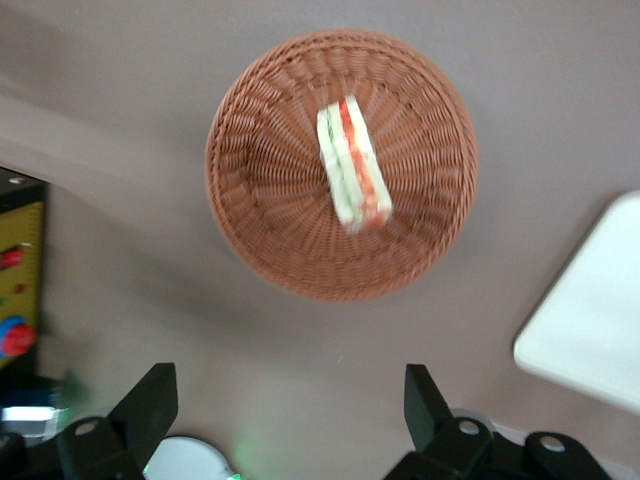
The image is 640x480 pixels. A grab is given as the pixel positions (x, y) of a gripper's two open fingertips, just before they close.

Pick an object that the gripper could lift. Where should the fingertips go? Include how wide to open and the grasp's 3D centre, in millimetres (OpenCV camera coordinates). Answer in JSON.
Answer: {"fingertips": [[324, 210], [398, 186]], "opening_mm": 75, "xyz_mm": [37, -45, 376]}

